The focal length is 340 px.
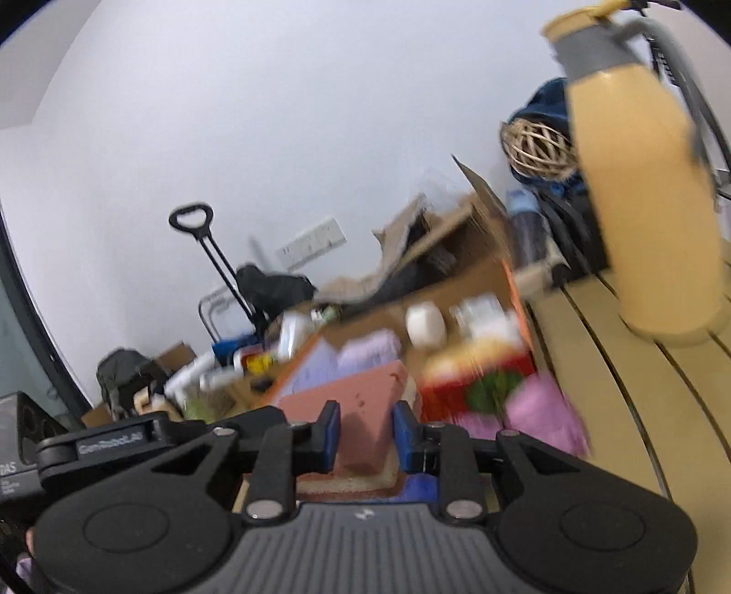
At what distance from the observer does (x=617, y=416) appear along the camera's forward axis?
8.38 inches

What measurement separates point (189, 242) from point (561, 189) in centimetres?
134.0

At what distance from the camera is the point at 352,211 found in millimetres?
1047

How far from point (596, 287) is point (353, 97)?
88.8 centimetres

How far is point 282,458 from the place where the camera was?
0.077 metres

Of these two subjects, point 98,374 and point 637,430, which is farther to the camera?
point 98,374

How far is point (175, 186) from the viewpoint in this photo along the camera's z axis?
114.3 centimetres

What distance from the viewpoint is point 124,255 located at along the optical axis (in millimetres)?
1359

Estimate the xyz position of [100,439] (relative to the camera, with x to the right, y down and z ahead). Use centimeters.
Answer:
(-12.7, 5.2, 11.9)

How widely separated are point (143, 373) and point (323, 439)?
1.705 metres

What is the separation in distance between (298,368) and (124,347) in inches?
69.08

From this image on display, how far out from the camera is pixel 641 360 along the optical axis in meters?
0.238

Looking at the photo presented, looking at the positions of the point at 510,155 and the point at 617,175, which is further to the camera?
the point at 510,155

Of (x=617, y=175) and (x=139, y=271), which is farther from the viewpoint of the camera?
(x=139, y=271)

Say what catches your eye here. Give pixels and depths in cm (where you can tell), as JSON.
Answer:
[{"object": "grey lid", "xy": [598, 53]}, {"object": "pink cloth", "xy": [543, 411], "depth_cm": 21.2}, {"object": "wooden table", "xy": [607, 379], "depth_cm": 25.0}]

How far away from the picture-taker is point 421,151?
903mm

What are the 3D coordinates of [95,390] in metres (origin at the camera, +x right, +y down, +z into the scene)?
(-1.527, 0.343, 1.440)

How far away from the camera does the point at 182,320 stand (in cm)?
144.5
